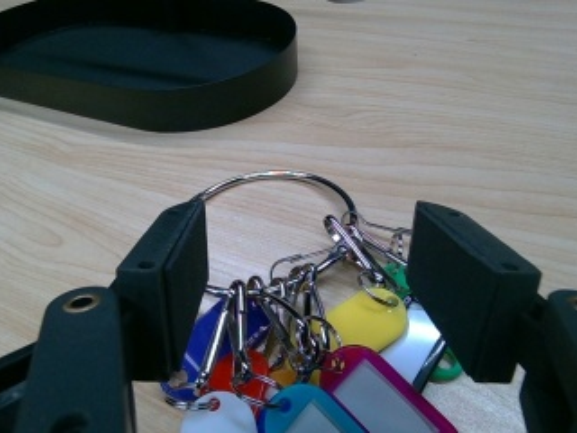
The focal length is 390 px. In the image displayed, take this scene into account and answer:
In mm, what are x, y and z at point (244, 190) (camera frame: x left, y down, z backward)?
(23, -14, -206)

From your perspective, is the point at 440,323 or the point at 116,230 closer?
the point at 440,323

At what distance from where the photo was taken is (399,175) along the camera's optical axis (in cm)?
20.9

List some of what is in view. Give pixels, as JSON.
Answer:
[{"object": "steel ring", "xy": [274, 175]}]

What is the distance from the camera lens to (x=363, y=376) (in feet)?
0.387

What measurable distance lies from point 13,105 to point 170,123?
0.143 m

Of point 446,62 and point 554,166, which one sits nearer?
point 554,166

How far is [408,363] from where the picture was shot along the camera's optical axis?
132 mm

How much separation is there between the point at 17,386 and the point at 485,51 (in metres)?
0.348

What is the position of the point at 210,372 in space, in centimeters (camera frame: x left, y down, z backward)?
(2.5, 5.0, -12.6)

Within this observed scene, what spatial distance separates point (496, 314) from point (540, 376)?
0.037 ft

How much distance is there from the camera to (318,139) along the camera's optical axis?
235 millimetres

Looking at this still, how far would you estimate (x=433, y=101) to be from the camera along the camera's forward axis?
258 millimetres

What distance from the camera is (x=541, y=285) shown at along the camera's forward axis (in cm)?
15.9

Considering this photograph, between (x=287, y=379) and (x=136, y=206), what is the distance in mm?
124

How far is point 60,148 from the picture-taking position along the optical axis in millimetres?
244

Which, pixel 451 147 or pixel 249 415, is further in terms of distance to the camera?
pixel 451 147

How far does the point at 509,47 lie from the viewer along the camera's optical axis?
1.008 feet
